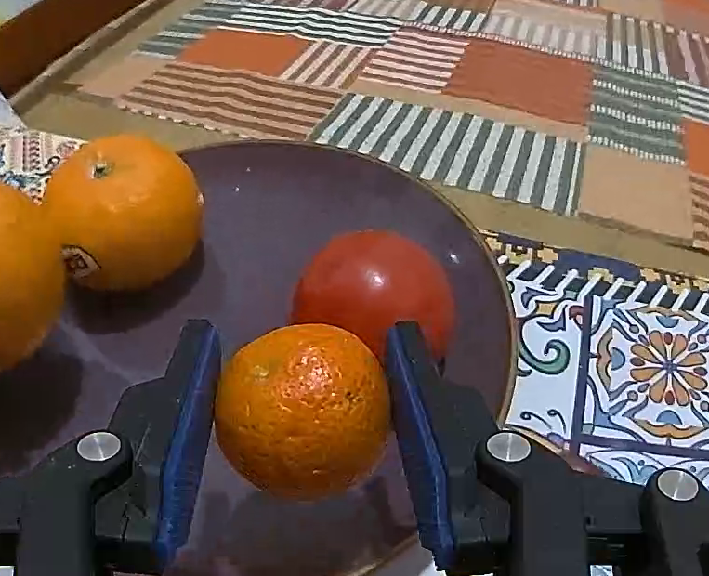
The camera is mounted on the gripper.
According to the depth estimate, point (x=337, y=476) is 10 centimetres from the camera.
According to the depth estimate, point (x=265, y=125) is 63 centimetres from the camera.
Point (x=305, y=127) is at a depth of 62 centimetres.
